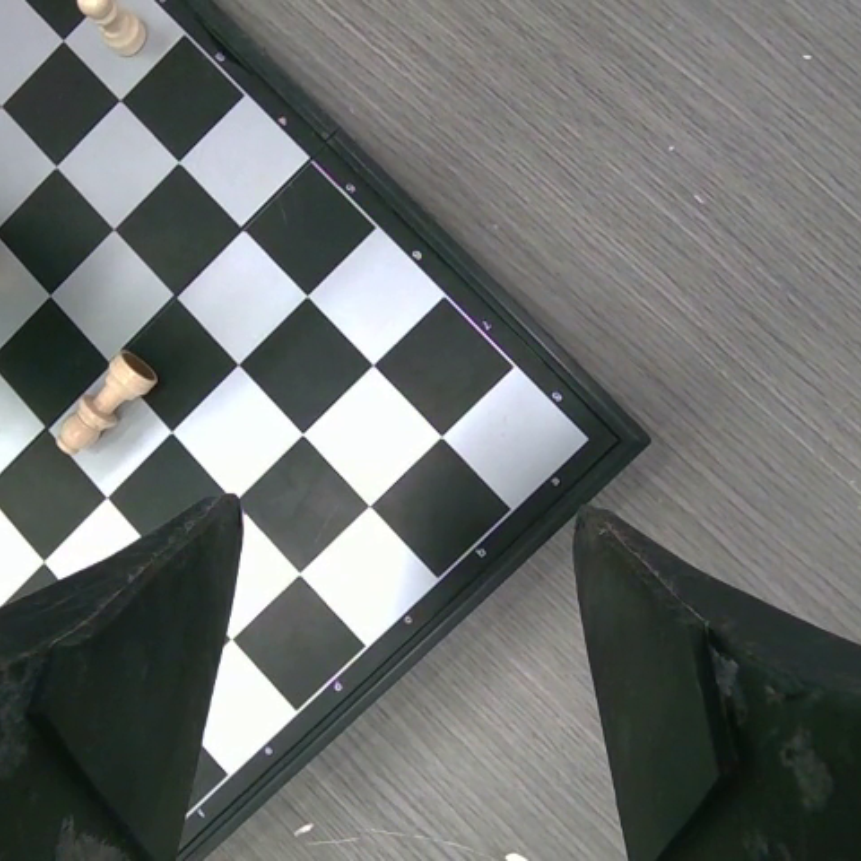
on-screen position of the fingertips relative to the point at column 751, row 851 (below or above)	above
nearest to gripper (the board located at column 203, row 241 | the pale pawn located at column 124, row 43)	the board
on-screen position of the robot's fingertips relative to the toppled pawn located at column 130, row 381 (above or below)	below
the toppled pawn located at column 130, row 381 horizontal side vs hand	left
